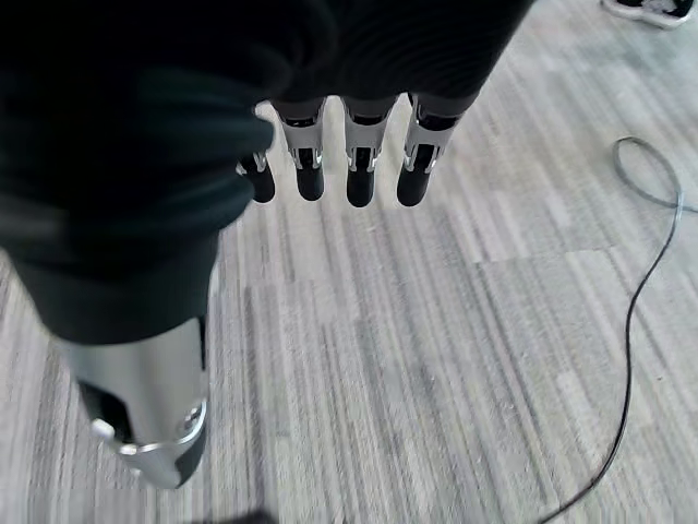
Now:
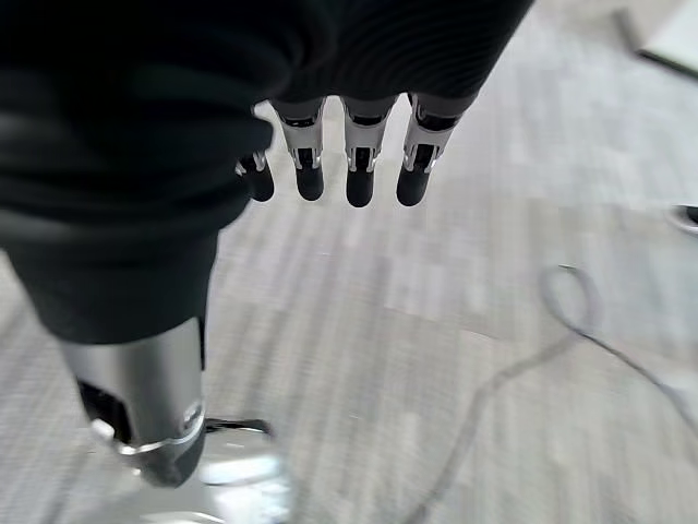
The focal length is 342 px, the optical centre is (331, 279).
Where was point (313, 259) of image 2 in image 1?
[362, 239]
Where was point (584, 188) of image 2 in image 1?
[596, 41]
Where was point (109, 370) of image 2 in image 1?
on the gripper
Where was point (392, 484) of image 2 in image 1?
[587, 464]
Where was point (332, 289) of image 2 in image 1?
[403, 268]
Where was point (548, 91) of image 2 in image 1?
out of view
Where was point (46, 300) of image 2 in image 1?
on the gripper
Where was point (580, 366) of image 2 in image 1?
[689, 241]
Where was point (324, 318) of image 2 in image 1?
[413, 307]
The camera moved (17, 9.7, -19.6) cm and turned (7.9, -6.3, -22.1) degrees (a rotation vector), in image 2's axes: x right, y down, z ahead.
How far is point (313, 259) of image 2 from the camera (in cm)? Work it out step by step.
Same point in image 1: (362, 239)
Lens distortion: small
Corrected for the turn = (362, 239) rotated by (-7.9, 6.3, 22.1) degrees = (403, 307)
Parallax in x = 403 - 313 = 90 px
Pixels from centre = 403 - 331 = 72 px
Depth = (focal length × move right - pixels from centre × move ahead) / parallax = (342 × 17 - 72 × (-19.6)) / 90 = (5814 - (-1411.2)) / 90 = 7225.2 / 90 = 80.3 cm
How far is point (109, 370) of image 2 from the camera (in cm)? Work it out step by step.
Same point in image 1: it moves with the camera, so can't triangulate
Depth ≈ 6.4 cm
